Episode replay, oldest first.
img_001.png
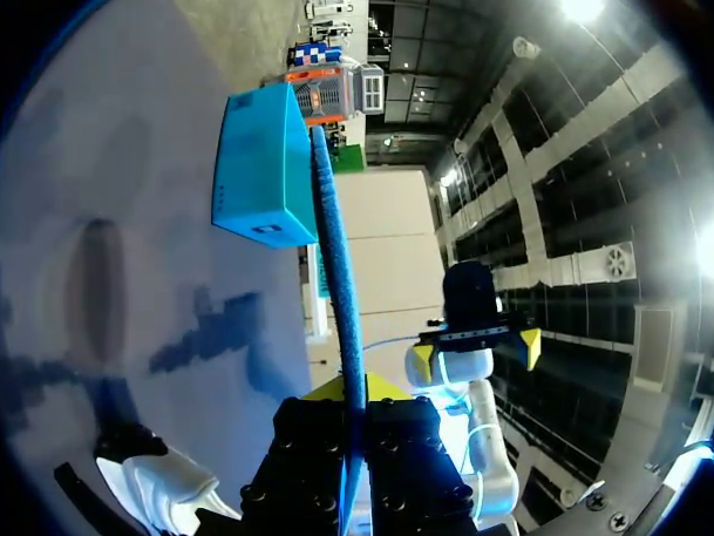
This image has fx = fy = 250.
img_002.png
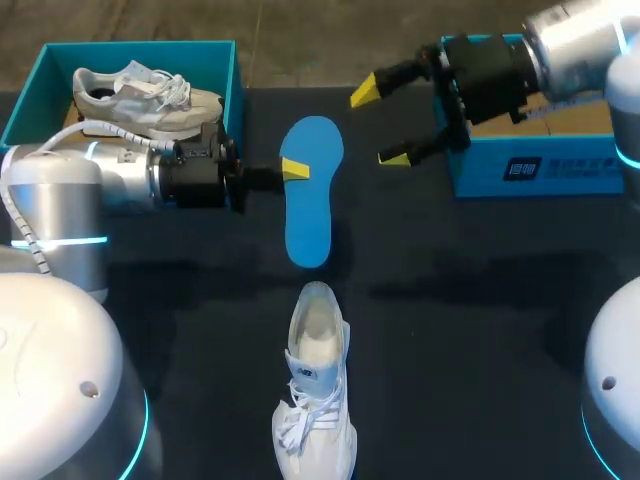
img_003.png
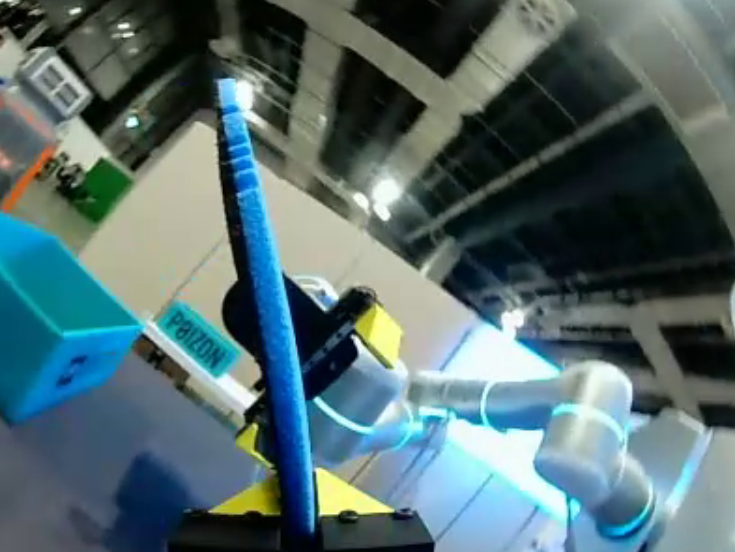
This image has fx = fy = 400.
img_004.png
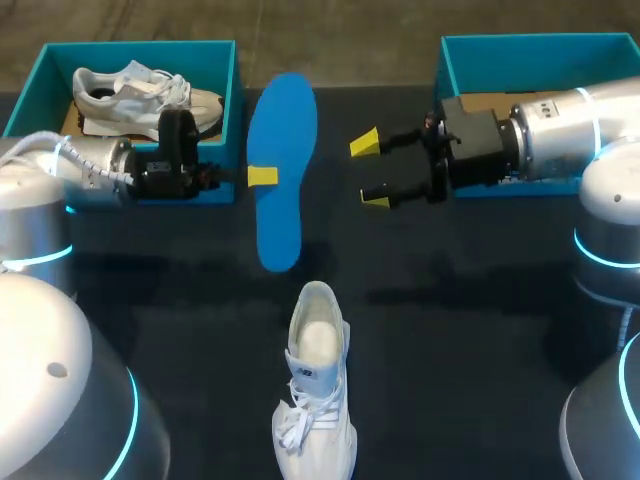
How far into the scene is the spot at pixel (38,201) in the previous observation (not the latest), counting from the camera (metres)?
Approximately 4.3 m
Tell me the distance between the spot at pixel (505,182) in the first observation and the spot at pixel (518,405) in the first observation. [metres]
Approximately 5.4 m
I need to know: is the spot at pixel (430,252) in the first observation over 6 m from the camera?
No
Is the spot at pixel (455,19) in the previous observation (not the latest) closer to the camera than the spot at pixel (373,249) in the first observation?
No
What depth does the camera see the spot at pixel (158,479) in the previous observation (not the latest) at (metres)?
Approximately 0.5 m
